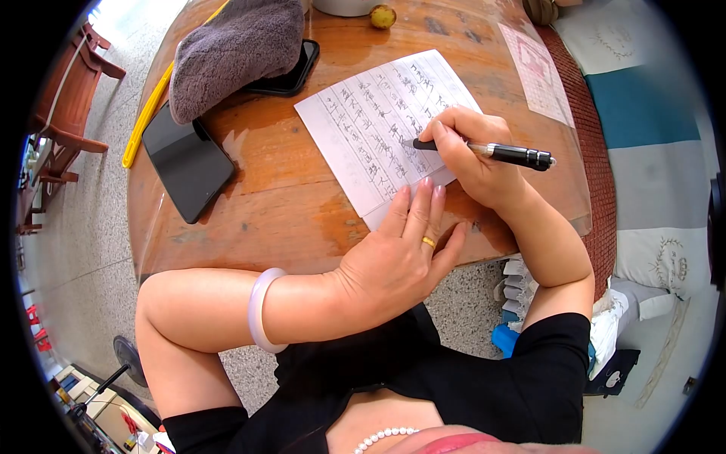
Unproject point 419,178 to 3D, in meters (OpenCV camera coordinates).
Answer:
(0.048, -0.052, 0.225)

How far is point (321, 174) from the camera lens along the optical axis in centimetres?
21.1

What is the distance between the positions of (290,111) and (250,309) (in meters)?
0.186

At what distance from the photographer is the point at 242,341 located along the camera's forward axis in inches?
6.07

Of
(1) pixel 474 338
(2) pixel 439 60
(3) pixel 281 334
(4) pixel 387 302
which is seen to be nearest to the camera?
(3) pixel 281 334

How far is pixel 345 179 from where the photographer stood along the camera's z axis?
0.211 metres

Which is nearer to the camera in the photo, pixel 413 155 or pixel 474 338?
pixel 413 155

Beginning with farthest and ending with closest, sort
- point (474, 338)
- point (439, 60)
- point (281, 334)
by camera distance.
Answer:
point (474, 338) > point (439, 60) > point (281, 334)

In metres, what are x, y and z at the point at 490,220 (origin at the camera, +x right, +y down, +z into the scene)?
(0.136, -0.011, 0.242)

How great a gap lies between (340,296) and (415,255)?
0.068 metres

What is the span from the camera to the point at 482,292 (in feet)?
3.344

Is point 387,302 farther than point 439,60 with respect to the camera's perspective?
No

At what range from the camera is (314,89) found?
20.5 cm

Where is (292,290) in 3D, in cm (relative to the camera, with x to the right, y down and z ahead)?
(-5.8, 4.4, 16.0)

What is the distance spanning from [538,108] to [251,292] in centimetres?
42.7

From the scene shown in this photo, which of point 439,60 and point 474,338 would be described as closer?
point 439,60

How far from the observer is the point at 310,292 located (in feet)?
0.529

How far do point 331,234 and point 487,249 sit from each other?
0.569 feet

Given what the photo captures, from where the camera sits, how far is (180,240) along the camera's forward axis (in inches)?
7.43

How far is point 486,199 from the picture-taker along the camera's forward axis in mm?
178

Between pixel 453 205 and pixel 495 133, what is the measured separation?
10.4cm

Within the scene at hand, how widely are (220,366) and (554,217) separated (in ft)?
1.285

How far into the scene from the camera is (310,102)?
19.8 centimetres
